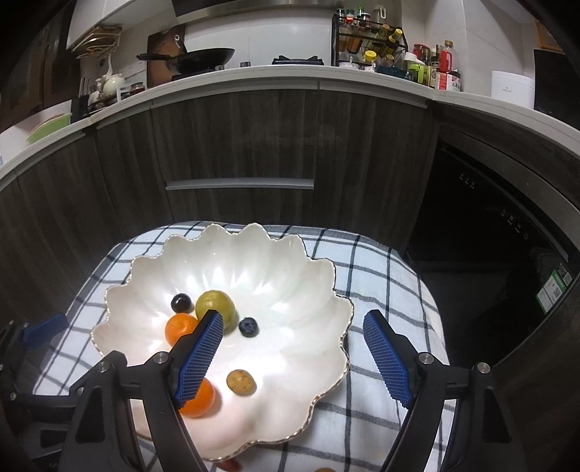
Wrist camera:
Prompt: Which would the camera see as farther away: the checked cloth at pixel column 381, row 272 or the white scalloped bowl at pixel column 290, row 291?
Response: The checked cloth

Prompt: How far does the small brown-yellow fruit at pixel column 241, row 382 lie from the point of view of this shot? Use cm. Roughly is fine.
Response: About 18 cm

Prompt: Does the spot at pixel column 270, row 438 sit beyond the 30 cm mark from the camera?
Response: No

